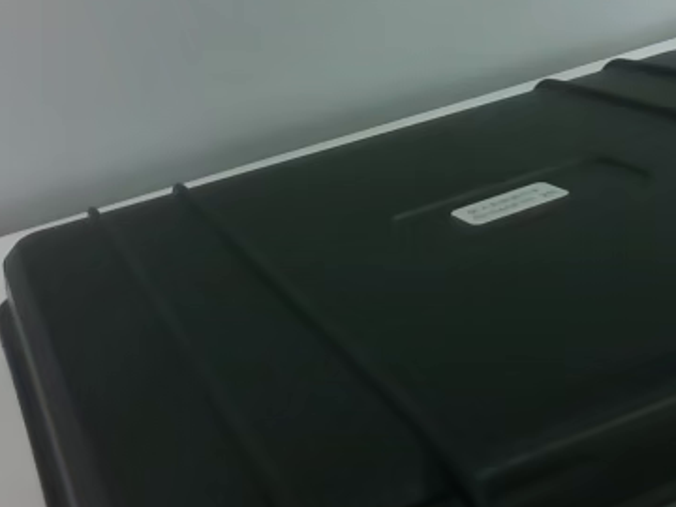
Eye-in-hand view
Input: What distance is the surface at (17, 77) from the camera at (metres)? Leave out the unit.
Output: 0.428
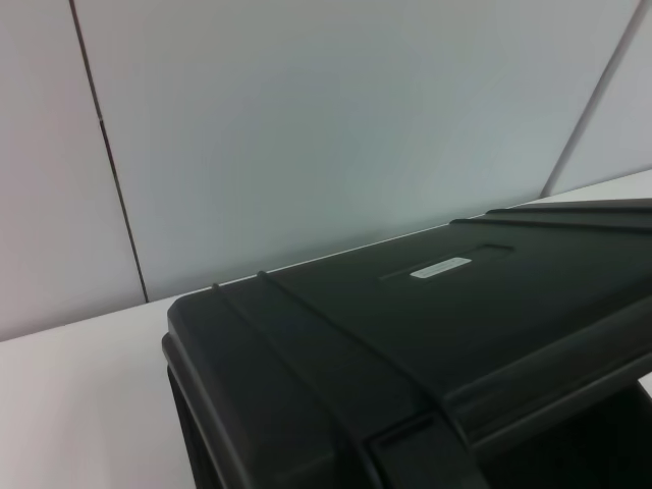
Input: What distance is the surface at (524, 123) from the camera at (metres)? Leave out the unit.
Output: 0.514
